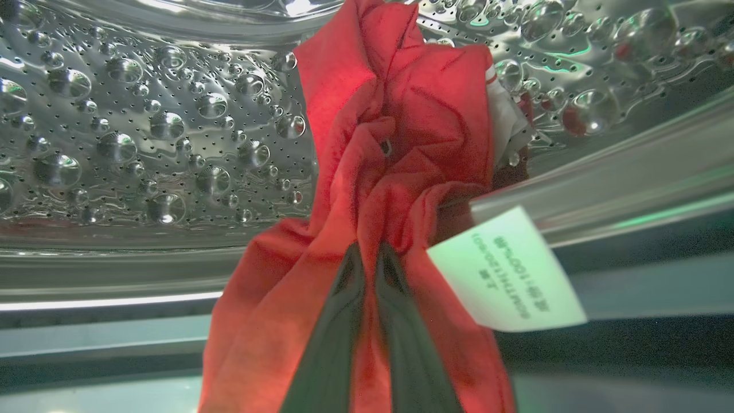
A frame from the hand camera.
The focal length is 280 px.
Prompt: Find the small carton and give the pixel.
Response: Not in frame

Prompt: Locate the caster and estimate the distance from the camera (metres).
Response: No caster visible

